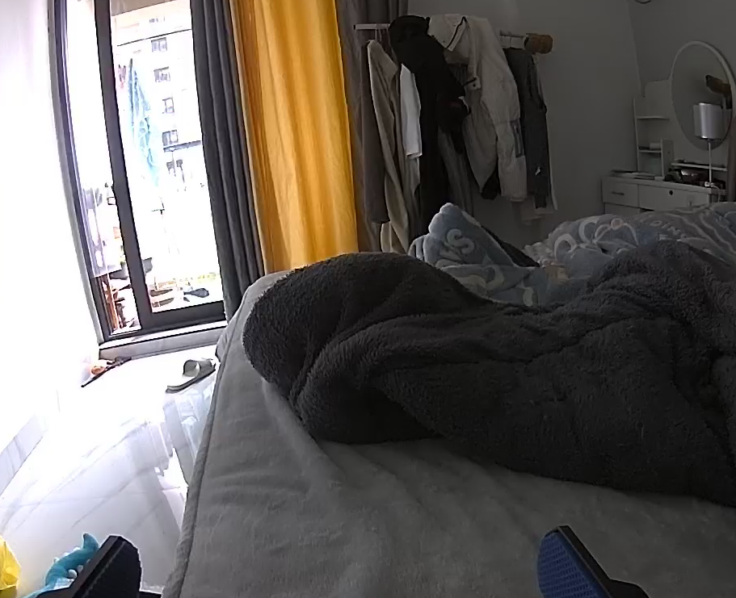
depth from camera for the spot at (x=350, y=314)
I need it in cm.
53.5 centimetres
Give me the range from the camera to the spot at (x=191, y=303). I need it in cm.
249.4 centimetres
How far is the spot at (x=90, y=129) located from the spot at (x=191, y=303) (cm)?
108.9 centimetres
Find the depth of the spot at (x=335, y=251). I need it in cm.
217.4 centimetres
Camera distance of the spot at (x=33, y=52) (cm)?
171.9 centimetres
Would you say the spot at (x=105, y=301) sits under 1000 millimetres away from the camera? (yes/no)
no
